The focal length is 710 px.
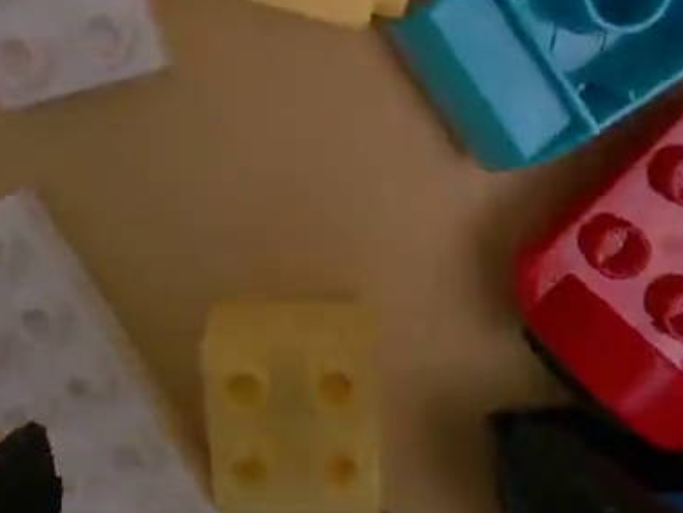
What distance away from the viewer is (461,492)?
16.1 centimetres

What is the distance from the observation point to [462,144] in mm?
134

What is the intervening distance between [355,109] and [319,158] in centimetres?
1.2

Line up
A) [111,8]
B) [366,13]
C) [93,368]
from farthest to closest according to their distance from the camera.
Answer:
[93,368] > [111,8] > [366,13]

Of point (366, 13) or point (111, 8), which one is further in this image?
point (111, 8)

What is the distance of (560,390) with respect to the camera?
152 millimetres

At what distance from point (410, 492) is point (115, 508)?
6.4 centimetres

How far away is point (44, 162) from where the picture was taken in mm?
135

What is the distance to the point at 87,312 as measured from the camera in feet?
0.462

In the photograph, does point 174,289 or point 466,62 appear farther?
point 174,289

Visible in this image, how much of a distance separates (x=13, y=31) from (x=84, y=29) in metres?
0.013

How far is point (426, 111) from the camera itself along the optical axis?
133mm

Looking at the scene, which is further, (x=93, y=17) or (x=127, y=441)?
(x=127, y=441)

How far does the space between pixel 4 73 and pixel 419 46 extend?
0.249 ft

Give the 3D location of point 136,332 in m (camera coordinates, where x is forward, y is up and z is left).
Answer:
(0.147, -0.016, 0.043)

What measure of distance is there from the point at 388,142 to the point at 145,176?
0.048 metres

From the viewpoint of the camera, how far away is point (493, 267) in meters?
0.143

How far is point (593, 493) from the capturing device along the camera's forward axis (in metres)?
0.076

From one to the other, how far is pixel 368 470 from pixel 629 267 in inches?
2.34

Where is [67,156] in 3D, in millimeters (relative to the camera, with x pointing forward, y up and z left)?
(134, 20, 54)

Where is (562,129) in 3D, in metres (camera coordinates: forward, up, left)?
(0.118, 0.021, -0.036)

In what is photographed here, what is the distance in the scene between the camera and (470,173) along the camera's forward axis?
0.137 meters

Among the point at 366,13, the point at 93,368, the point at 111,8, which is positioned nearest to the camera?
the point at 366,13
